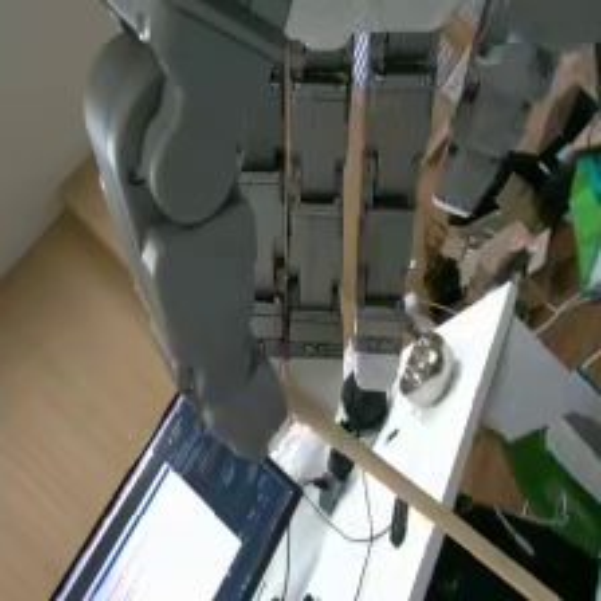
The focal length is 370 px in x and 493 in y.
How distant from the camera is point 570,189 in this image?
6.150ft

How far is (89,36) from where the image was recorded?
79.49 inches

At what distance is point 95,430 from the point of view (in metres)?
2.271

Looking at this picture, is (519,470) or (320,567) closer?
(320,567)

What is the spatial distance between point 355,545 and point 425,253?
9.209ft

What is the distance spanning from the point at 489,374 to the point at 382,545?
267 millimetres

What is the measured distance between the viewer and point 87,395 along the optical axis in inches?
90.61

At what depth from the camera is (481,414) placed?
0.604 meters

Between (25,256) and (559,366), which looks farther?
(25,256)

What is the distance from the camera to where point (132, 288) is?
2.512m

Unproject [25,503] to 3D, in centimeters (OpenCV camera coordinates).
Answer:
(-161.0, 88.7, 210.7)

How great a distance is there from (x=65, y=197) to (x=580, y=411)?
2.810 metres

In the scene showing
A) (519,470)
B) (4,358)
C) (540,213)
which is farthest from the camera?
(4,358)

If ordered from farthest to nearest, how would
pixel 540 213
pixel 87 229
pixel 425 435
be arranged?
pixel 87 229 > pixel 540 213 > pixel 425 435

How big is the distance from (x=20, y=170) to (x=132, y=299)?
82.5 cm

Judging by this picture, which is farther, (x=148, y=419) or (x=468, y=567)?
(x=148, y=419)

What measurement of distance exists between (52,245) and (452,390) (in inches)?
106.93

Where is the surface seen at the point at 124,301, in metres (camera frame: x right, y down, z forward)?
(-1.215, 0.013, 2.479)

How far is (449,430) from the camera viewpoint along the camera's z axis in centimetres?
57.6

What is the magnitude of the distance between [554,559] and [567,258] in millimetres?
1604

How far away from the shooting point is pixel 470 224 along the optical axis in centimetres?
239.4

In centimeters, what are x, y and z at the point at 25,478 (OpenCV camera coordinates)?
(-162.9, 79.2, 213.1)

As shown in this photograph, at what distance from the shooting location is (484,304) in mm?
692
